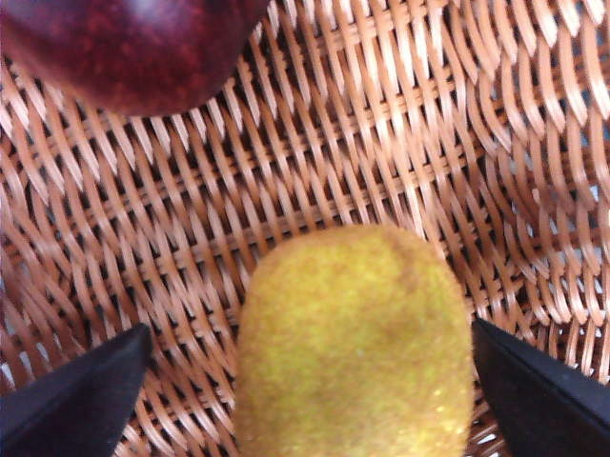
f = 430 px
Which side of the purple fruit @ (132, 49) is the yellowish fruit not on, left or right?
left
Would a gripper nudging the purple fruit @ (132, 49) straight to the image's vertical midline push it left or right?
right
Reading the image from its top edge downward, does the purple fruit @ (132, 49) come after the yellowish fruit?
no
